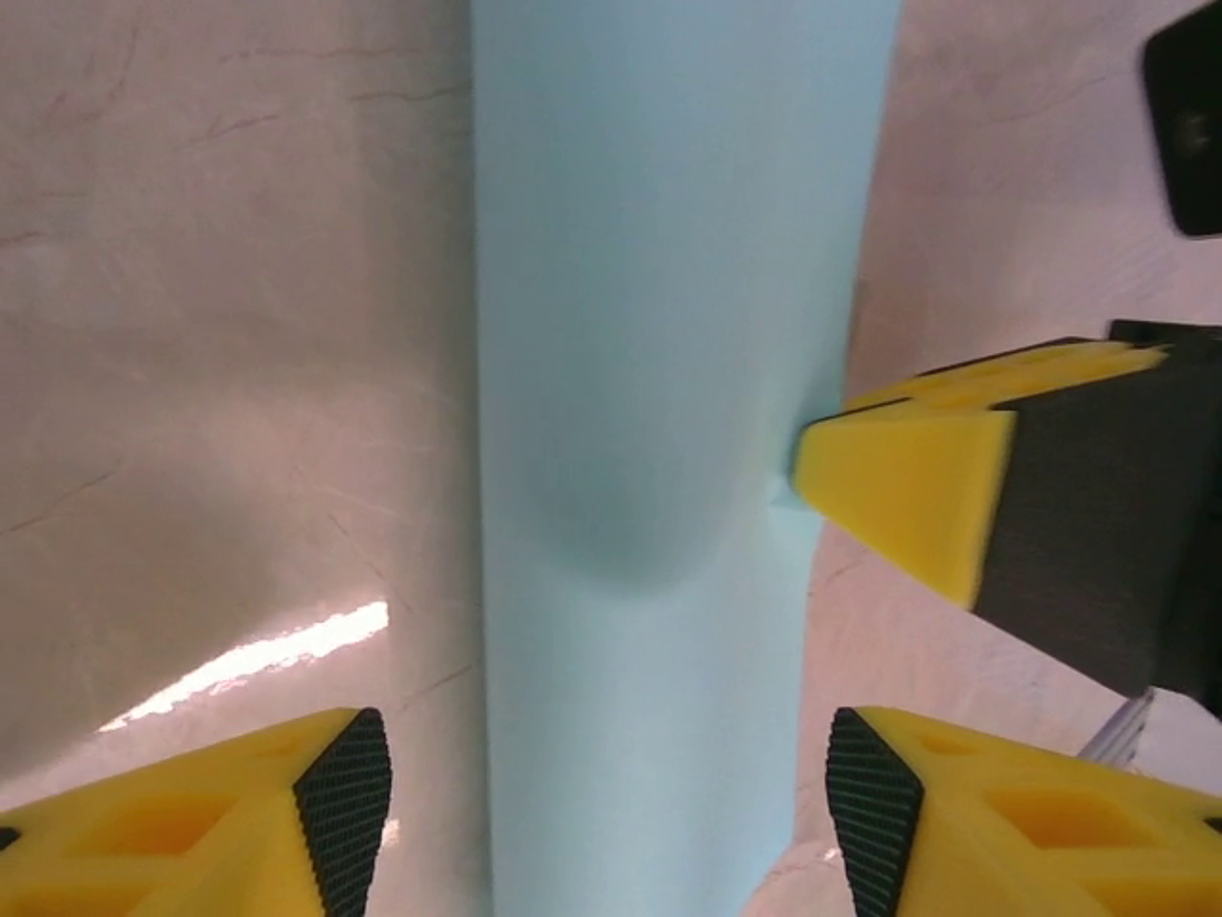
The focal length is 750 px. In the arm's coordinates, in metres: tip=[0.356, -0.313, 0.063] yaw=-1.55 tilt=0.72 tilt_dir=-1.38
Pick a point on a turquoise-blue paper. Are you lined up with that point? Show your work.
Turquoise-blue paper: at (676, 148)
Spot straight below the gripper: (439, 615)
Error right in the picture ≈ 0.032 m
Error up in the picture ≈ 0.070 m
Picture right, in the arm's axes = (cos(yaw), sin(yaw)) = (cos(-1.55), sin(-1.55)) = (0.021, -1.000)
Picture up, in the arm's axes = (-sin(yaw), cos(yaw)) = (1.000, 0.021)
Move = error right × picture right + error up × picture up = 0.032 × (0.021, -1.000) + 0.070 × (1.000, 0.021) = (0.071, -0.031) m
New position = tip + move = (0.356, -0.313) + (0.071, -0.031) = (0.427, -0.344) m
Length of the move = √(0.071² + (-0.031)²) = 0.077 m
Lined up (within 0.02 m)? 0.077 ≥ 0.02, so no
